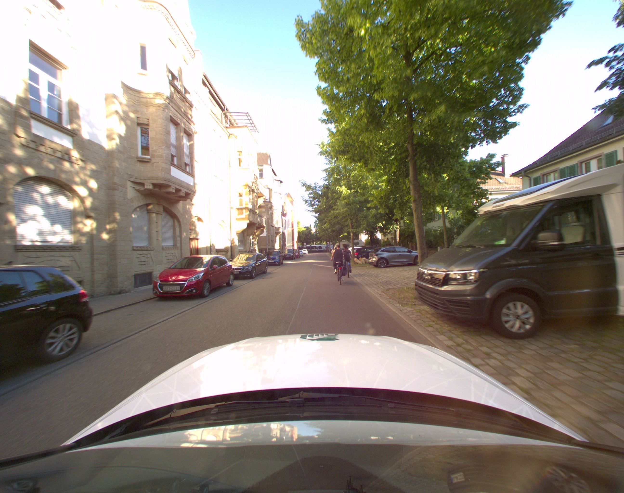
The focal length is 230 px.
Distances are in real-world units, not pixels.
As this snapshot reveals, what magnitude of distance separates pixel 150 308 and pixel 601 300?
9.87m

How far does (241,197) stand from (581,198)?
23.7m

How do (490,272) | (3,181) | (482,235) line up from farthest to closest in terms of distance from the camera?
(3,181) > (482,235) > (490,272)

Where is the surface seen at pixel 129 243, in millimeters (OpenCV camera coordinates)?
(-7349, -65, 9201)

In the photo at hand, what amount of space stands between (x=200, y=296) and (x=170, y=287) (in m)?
0.96

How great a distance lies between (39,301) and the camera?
3.32 metres

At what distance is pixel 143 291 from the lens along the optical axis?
9.72 m

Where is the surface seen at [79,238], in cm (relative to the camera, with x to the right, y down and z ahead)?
(-777, -21, 766)

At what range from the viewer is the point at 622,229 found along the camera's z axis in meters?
3.57

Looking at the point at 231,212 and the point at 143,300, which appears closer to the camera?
the point at 143,300

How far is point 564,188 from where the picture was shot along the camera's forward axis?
372 cm

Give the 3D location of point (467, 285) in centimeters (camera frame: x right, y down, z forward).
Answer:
(244, 65, 378)

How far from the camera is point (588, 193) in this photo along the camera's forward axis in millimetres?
3699

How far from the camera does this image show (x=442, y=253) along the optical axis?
4.87 metres

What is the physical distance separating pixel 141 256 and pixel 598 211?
44.1ft

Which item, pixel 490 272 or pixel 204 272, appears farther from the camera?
pixel 204 272

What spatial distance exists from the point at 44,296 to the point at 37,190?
562cm

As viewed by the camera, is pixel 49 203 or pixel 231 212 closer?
pixel 49 203

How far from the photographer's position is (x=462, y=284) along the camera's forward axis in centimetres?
384

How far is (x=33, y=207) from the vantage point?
260 inches

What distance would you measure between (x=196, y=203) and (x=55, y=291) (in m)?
12.1

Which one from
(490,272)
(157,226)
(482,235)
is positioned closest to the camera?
(490,272)

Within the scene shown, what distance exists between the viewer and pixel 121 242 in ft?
28.8
